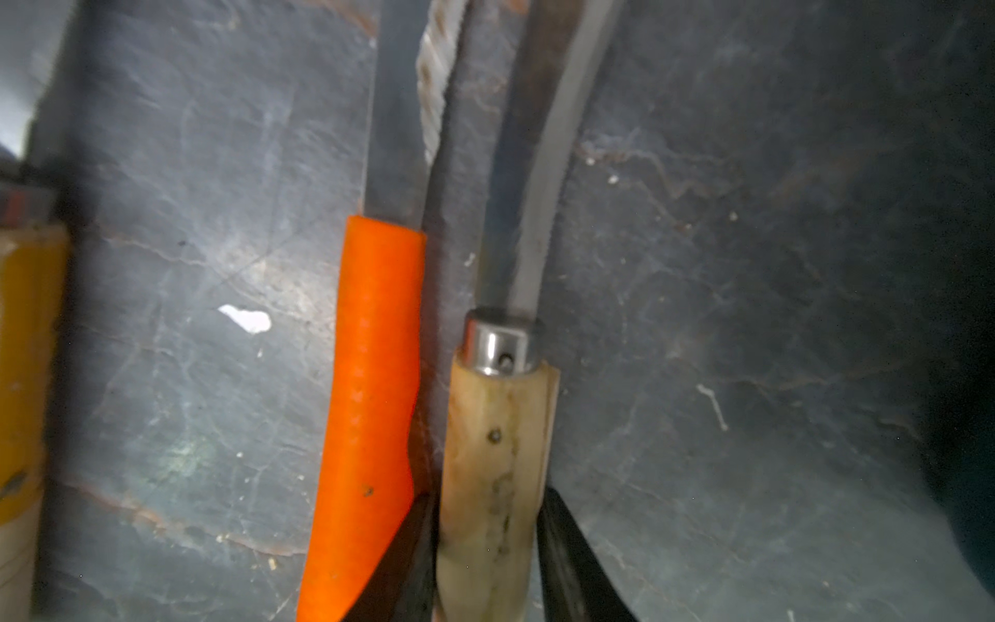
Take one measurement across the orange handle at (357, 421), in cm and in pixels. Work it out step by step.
Real span ~ 1.7 cm
Edges: (328, 418), (409, 429)
Apparent span = sqrt((409 - 328)**2 + (429 - 418)**2) = 82 px
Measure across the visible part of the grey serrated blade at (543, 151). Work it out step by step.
Real span ~ 1.5 cm
Edges: (498, 139), (569, 158)
Apparent span = sqrt((569 - 498)**2 + (158 - 139)**2) = 73 px
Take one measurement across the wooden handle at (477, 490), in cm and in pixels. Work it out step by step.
Real span ~ 2.3 cm
Edges: (442, 487), (542, 496)
Apparent span = sqrt((542 - 442)**2 + (496 - 487)**2) = 100 px
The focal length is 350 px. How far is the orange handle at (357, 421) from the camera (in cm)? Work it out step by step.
Depth = focal length * real span / apparent span = 350 * 1.7 / 82 = 7.3 cm
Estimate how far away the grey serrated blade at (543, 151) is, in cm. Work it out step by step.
Depth = focal length * real span / apparent span = 350 * 1.5 / 73 = 7.2 cm
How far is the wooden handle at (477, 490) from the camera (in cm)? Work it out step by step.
Depth = focal length * real span / apparent span = 350 * 2.3 / 100 = 8.0 cm
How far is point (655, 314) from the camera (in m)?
0.08
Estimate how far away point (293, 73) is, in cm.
6.8
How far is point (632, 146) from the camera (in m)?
0.07
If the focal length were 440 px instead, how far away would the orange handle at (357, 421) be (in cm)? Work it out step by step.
Depth = focal length * real span / apparent span = 440 * 1.7 / 82 = 9.1 cm
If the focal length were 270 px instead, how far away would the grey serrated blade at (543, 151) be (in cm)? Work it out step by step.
Depth = focal length * real span / apparent span = 270 * 1.5 / 73 = 5.5 cm
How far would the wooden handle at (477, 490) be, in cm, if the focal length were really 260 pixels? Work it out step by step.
Depth = focal length * real span / apparent span = 260 * 2.3 / 100 = 6.0 cm
